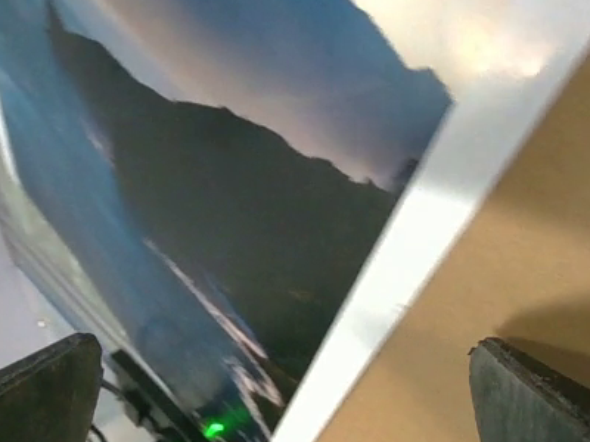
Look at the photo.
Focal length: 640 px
Quick one: point column 345, row 96 or point column 499, row 439, which is farther out from the camera? -> point column 345, row 96
Quick one: point column 191, row 226 or point column 412, row 364, which is farther out from the camera? -> point column 191, row 226
Quick one: point column 173, row 230 or point column 516, row 265, which is farther out from the camera? -> point column 173, row 230
Is it more than 400mm from the camera to point column 378, row 242? True or false? -> false
Q: distance between point column 378, row 242 and point column 412, row 364? (Unit: millimetres) Roughly is fine. Digits only. -> 40
Estimate the distance that separates point column 345, row 96 and point column 499, row 439. (Unit: millimetres) Roughly is fine. Digits only. -> 83
